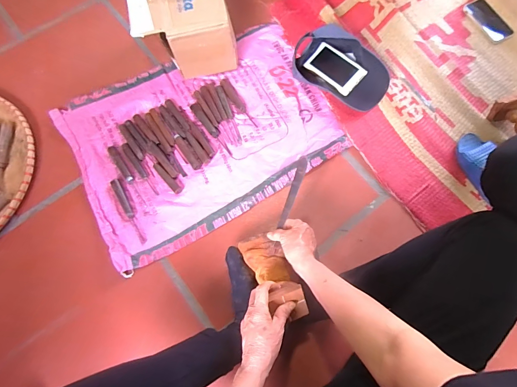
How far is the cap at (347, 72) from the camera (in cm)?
81.6
